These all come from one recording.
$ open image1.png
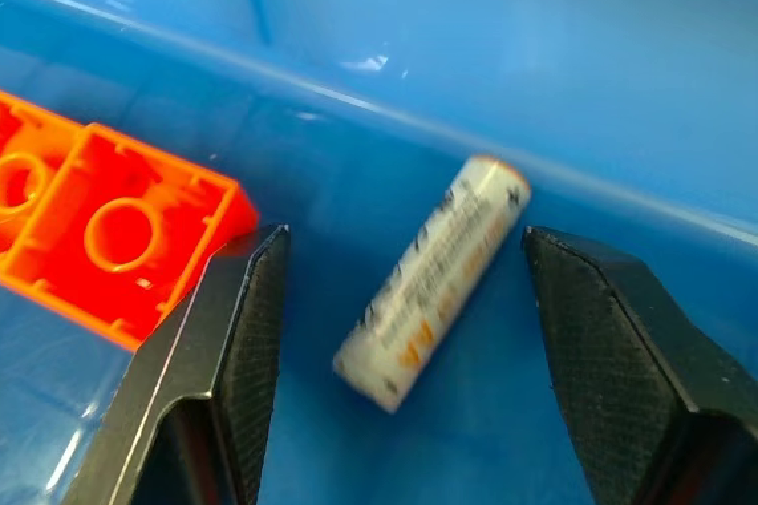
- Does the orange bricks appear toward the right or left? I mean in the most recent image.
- left
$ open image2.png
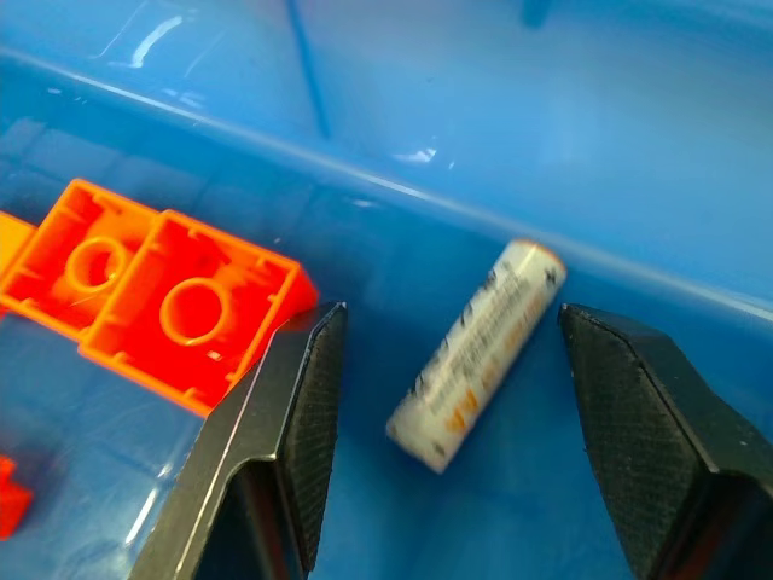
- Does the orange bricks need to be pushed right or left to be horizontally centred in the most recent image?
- right
